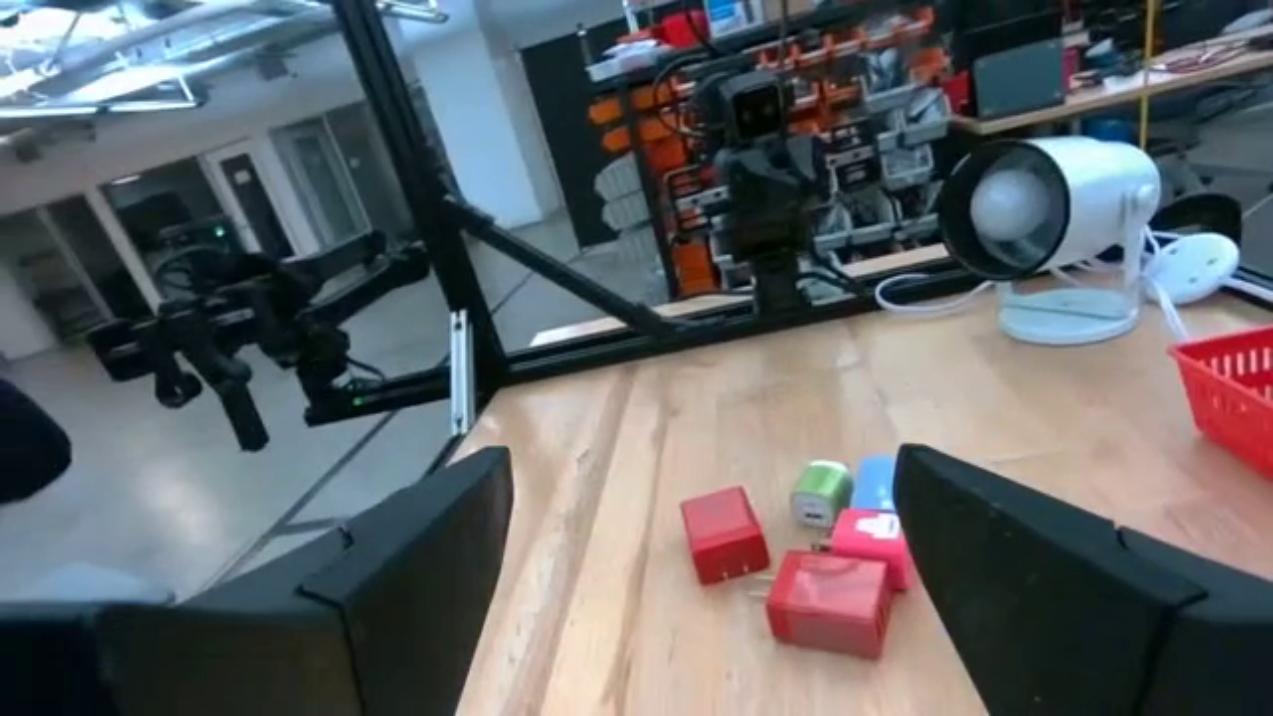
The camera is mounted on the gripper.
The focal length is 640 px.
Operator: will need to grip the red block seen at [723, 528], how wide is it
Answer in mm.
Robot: The red block seen at [723, 528] measures 44mm across.
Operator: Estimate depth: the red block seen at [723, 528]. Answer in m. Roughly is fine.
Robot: The depth of the red block seen at [723, 528] is 0.39m.
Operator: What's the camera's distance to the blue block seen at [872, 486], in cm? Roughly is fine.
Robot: The distance between the lens and the blue block seen at [872, 486] is 39cm.
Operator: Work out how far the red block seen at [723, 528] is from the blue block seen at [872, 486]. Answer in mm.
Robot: The segment joining the red block seen at [723, 528] and the blue block seen at [872, 486] has a length of 94mm.
